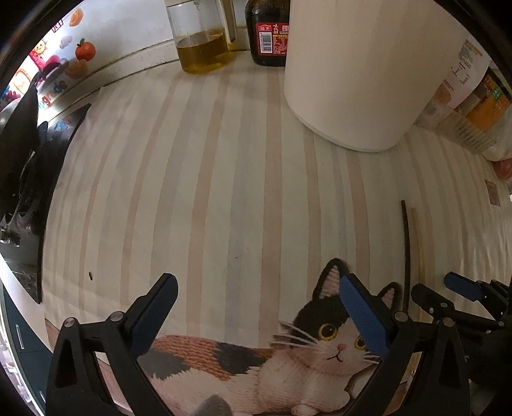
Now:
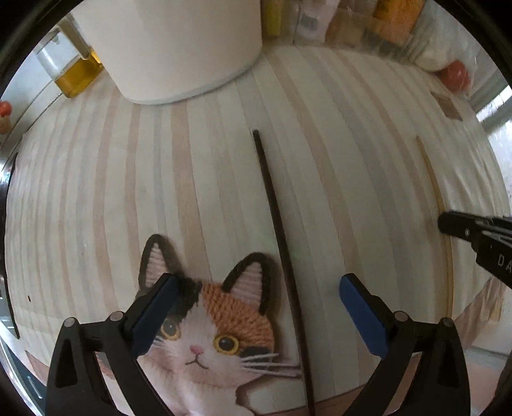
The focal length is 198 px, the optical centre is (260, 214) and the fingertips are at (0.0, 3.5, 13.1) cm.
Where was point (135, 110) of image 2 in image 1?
[308, 136]
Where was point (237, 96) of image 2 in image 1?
[390, 166]
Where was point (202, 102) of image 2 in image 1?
[369, 161]
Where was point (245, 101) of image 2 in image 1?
[396, 173]
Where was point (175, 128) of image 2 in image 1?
[351, 175]
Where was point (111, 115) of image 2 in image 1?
[276, 125]
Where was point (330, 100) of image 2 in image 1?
[435, 185]
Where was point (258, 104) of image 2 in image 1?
[403, 179]
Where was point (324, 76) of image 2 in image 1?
[433, 162]
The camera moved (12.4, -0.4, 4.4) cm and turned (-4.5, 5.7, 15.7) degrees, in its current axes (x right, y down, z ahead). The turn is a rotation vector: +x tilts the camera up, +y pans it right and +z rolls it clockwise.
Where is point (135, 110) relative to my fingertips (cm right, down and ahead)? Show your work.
In image 1: (308, 136)
Lens distortion: too large to triangulate
Estimated depth: about 14.0 cm
Right of the camera: about -11.7 cm
Down from the camera: about -9.8 cm
From the fingertips = (right, down, depth) - fingertips = (-11.7, -9.8, 14.0) - (0.0, 3.5, 13.1) = (-11.7, -13.3, 0.9) cm
Between the fingers? no
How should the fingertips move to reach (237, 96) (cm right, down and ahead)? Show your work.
In image 1: (390, 166)
Lens distortion: too large to triangulate
Estimated depth: about 14.2 cm
Right of the camera: about -1.9 cm
Down from the camera: about -9.8 cm
From the fingertips = (right, down, depth) - fingertips = (-1.9, -9.8, 14.2) - (0.0, 3.5, 13.1) = (-1.9, -13.3, 1.1) cm
Between the fingers? no
